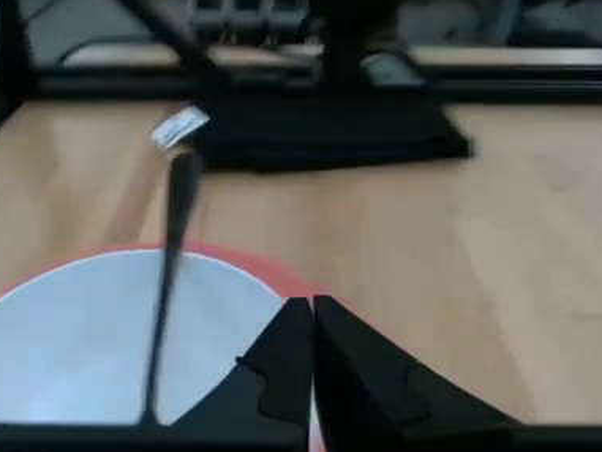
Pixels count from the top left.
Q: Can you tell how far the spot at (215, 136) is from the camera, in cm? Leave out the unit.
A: 46.1
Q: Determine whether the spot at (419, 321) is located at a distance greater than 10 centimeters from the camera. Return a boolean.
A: true
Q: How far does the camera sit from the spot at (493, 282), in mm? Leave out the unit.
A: 348
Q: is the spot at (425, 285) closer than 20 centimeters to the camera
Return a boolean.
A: false
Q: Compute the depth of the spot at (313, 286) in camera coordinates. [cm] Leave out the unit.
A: 33.6
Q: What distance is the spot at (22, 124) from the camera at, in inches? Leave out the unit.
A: 19.8
